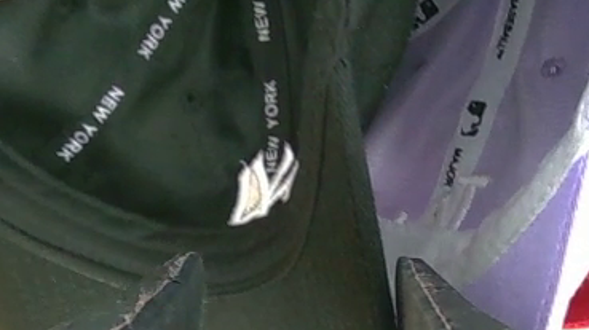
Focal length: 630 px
how much further forward from the fingertips to the black cap near (169, 91)
Measure in millimeters. Leave out the unit.
106

So is the black cap near (169, 91) left of the fingers, or right of them?
left

